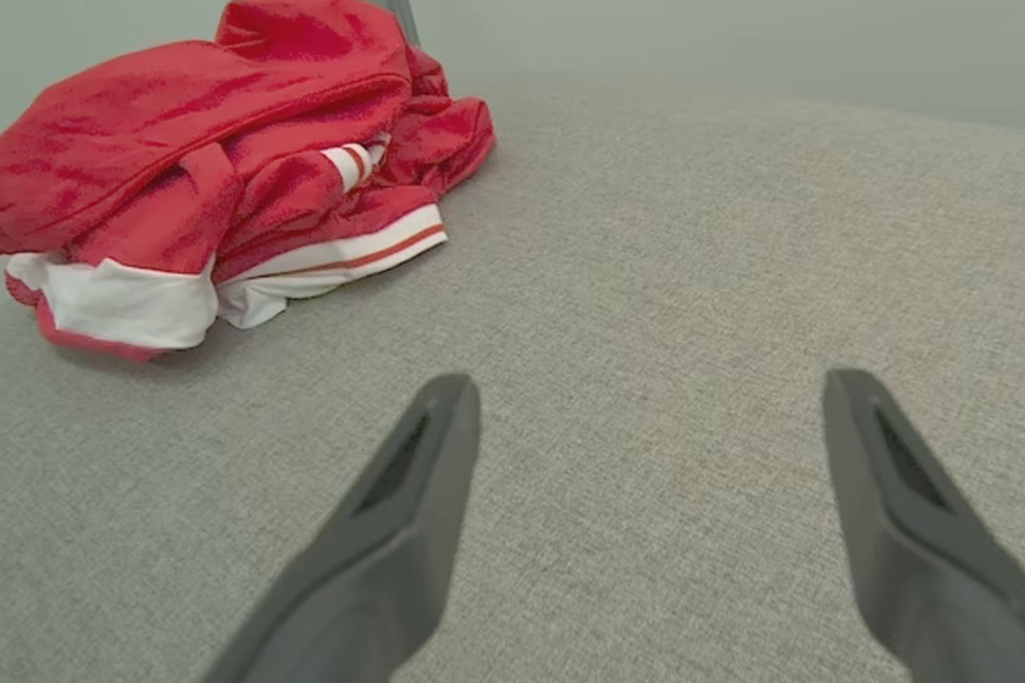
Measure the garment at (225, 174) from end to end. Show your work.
Physical size ≈ 22.2 cm
Edge pixels: (7, 276), (443, 73)
Size in the image = √((443 - 7)² + (276 - 73)²) = 481 px
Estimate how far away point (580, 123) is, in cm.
49.9
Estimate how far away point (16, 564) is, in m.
0.291
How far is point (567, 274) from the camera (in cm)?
35.5
